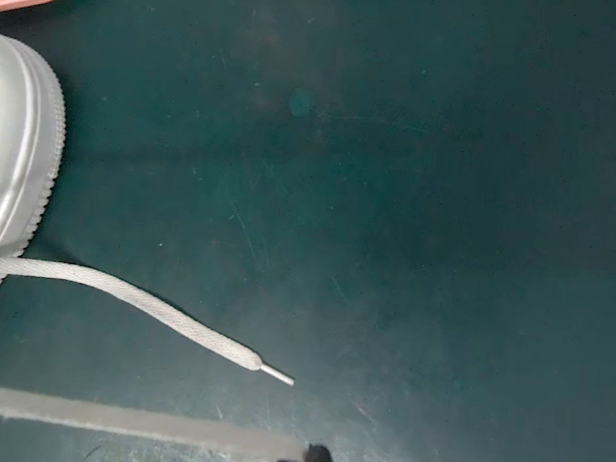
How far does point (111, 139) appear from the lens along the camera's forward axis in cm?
24.8

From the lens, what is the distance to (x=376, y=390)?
0.225 metres

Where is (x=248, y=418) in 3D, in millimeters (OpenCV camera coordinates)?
(-31, 90, 229)

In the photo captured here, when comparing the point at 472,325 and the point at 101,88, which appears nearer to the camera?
the point at 472,325

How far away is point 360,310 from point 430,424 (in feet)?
0.200

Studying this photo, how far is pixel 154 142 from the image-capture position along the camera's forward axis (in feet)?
0.807

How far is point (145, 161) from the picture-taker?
0.805 feet

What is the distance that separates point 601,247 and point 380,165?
11.3 cm

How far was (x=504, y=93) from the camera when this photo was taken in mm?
234

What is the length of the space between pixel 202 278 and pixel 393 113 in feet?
0.429

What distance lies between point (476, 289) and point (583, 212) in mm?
63

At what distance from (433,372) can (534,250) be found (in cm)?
7.6

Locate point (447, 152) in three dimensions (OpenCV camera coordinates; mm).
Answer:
(72, -38, 234)

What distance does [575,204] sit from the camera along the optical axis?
0.744 ft

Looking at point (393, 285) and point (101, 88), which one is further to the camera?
point (101, 88)

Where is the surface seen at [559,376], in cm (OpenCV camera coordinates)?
(12.1, 6.5, 22.0)

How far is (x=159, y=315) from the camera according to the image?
0.762 feet

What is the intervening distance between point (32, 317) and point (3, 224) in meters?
0.054

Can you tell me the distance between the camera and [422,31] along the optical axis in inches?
9.46

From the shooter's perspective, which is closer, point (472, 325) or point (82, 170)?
point (472, 325)

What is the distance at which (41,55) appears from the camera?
25.7cm
